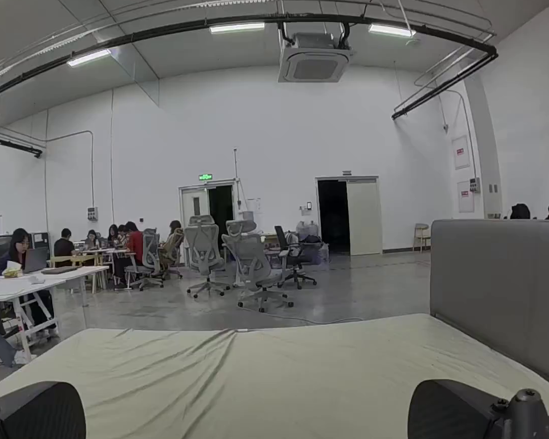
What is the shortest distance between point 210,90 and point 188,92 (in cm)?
61.5

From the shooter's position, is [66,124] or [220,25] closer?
[220,25]

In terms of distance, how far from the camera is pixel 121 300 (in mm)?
3910

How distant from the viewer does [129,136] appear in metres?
7.033

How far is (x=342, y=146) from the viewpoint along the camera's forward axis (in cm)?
738.5

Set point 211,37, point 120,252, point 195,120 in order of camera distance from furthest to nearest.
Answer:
point 195,120 > point 211,37 > point 120,252

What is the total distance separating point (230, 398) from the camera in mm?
778

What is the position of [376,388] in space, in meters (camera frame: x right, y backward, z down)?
(0.340, -0.782, 0.532)

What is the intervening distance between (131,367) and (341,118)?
764.5 centimetres

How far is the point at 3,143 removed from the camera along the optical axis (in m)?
5.051

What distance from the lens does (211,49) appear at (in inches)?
242.68

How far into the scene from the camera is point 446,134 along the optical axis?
744.0 cm

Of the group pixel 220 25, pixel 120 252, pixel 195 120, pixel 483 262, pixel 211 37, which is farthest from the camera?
pixel 195 120

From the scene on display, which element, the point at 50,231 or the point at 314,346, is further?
the point at 50,231

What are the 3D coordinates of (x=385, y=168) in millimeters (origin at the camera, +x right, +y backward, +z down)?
(3025, -7434, -1400)

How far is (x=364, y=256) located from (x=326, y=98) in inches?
170.53

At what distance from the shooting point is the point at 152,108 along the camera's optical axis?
7.085 m

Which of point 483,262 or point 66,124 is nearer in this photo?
point 483,262

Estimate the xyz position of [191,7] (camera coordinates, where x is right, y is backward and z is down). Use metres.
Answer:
(-1.050, -3.170, -2.962)

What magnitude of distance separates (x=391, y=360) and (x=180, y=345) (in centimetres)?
92.2

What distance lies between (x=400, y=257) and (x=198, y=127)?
19.994ft

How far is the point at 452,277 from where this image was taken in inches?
47.87

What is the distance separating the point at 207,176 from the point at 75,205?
4009 mm
